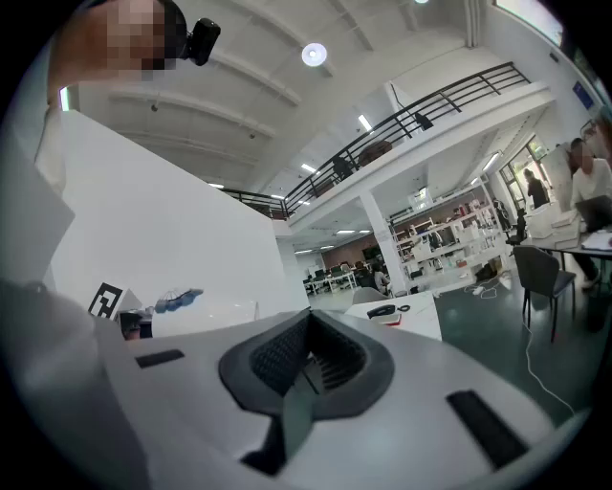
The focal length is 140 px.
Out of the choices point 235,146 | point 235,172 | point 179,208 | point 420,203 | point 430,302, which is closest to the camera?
point 430,302

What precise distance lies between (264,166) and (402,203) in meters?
5.535

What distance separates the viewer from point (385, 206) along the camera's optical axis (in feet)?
15.530

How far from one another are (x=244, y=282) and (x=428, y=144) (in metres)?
3.569

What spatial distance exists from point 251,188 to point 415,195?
6133 mm

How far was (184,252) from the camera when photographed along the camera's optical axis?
40.20 inches

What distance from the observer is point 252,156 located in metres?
5.270

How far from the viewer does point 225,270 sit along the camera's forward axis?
1.261 m

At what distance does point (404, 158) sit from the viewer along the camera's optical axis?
7.224 ft

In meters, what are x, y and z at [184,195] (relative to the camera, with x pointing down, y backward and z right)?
(-0.473, -1.179, -1.298)

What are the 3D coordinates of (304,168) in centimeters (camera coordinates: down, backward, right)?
(-350.6, -654.7, -25.6)

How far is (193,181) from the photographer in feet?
4.324

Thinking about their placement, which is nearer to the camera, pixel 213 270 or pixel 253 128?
pixel 213 270

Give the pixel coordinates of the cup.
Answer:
(180, 301)

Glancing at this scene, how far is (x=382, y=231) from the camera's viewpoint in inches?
104.38

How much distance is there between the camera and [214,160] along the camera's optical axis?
4755mm

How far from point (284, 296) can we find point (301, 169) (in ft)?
20.843

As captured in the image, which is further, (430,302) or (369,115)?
(369,115)
